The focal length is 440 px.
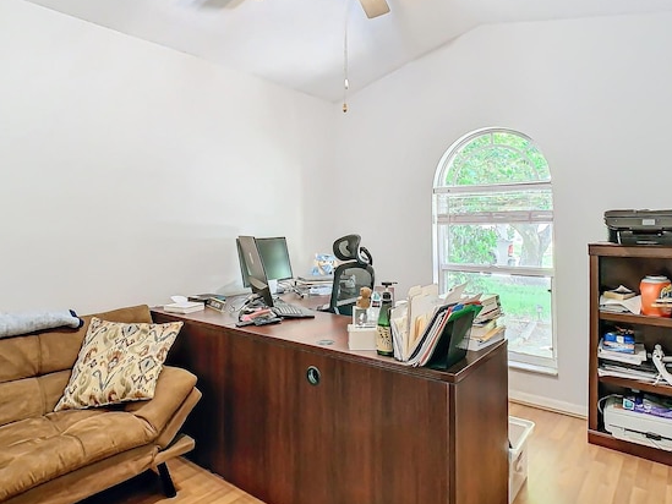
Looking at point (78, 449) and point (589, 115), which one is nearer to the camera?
point (78, 449)

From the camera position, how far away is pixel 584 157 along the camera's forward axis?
9.80ft

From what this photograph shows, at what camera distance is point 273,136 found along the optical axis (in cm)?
372

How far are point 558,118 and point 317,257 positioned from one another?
7.16ft

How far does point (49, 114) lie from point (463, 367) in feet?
8.21

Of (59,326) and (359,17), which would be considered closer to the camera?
(59,326)

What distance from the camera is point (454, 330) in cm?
157

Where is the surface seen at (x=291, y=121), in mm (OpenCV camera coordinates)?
(-391, -1160, 3878)

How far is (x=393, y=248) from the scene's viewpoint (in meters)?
3.98

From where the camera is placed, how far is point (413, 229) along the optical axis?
3847 millimetres

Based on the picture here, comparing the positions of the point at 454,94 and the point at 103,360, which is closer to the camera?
the point at 103,360

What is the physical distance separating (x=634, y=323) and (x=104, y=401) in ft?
9.72

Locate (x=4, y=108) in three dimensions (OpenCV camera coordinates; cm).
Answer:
(-171, -74, 227)

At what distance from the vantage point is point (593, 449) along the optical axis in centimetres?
264

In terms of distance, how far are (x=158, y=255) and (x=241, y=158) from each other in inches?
40.0

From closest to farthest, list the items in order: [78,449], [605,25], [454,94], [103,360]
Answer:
[78,449]
[103,360]
[605,25]
[454,94]

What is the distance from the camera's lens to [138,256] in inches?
112

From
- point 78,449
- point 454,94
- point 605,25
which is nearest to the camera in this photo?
point 78,449

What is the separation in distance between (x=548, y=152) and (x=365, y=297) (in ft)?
6.51

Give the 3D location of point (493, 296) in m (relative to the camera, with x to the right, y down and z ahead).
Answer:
(0.71, 0.20, 1.99)

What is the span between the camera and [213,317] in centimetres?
257

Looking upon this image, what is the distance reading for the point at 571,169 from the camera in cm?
305

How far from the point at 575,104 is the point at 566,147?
0.96ft
